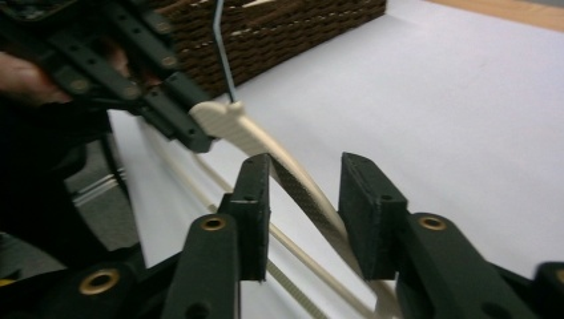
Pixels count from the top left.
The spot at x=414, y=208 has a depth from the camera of 22.6 centimeters.
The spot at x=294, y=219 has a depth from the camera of 24.3 centimeters.
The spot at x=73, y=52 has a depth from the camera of 14.2 centimeters.
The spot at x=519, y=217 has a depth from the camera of 20.5 centimeters.
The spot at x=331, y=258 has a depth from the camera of 21.5 centimeters.
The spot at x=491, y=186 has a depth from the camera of 22.5 centimeters.
